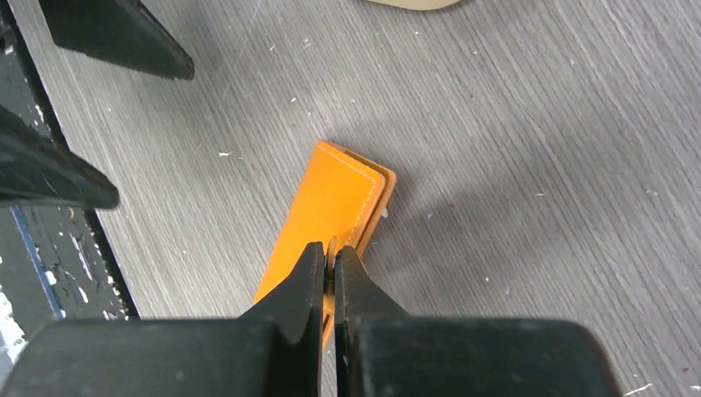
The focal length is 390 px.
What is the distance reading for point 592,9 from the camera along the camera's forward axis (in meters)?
0.191

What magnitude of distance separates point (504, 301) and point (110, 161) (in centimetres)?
27.2

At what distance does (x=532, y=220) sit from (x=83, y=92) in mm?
307

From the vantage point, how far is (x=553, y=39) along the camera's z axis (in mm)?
196

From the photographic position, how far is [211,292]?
0.254 meters

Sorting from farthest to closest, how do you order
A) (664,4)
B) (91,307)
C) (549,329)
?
(91,307)
(664,4)
(549,329)

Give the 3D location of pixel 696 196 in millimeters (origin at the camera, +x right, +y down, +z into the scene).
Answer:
(158, -1, 183)

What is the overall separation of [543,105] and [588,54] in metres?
0.030

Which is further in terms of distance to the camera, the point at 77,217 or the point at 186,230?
the point at 77,217

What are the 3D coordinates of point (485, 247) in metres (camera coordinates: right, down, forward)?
(0.071, 0.026, 0.208)

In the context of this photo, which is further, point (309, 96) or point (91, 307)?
point (91, 307)

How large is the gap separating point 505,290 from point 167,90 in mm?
241

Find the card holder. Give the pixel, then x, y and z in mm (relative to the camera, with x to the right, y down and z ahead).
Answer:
(332, 201), at (-8, 1, 173)

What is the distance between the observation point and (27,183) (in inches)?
5.58

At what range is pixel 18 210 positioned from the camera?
295mm

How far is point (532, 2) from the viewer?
198mm

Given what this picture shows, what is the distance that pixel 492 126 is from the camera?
0.673 feet

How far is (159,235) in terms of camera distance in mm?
264
